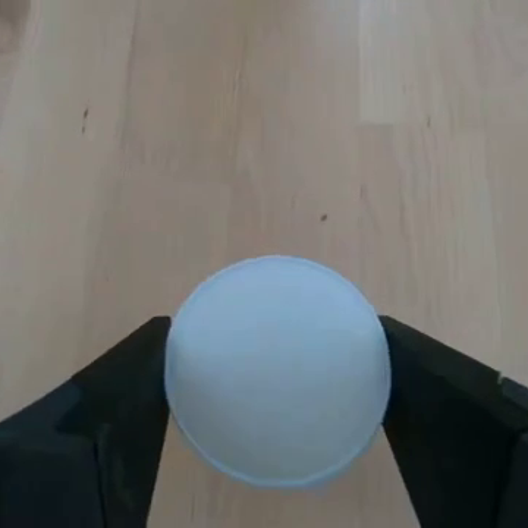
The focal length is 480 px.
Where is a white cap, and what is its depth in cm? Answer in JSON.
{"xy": [277, 354], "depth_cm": 9.0}
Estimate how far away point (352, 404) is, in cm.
8.7
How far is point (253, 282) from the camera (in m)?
0.095
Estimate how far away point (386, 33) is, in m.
0.193
